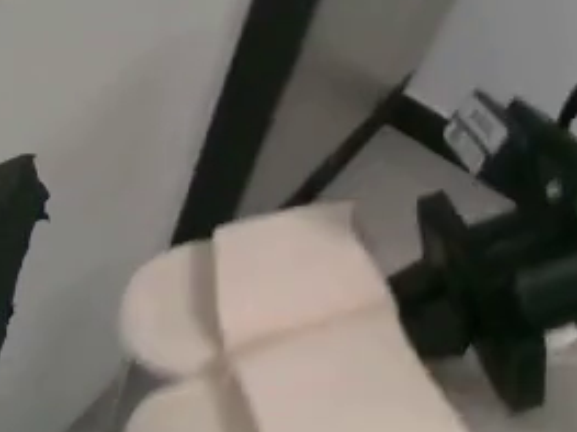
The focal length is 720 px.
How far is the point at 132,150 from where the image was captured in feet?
1.223

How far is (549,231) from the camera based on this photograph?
293mm

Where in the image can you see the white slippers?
[369,395]

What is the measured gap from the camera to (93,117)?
31.2 cm

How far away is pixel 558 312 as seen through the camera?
29.1 cm

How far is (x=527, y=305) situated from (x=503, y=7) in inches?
38.53

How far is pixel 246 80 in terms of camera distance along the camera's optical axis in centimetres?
54.4

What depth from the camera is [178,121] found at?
0.415 meters

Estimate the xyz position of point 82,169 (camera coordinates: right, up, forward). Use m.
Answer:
(-0.097, 0.022, 0.331)

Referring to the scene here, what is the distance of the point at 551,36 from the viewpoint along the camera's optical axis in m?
1.150

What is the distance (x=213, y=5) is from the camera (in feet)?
1.267

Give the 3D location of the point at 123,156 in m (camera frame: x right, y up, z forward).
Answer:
(-0.086, 0.031, 0.369)
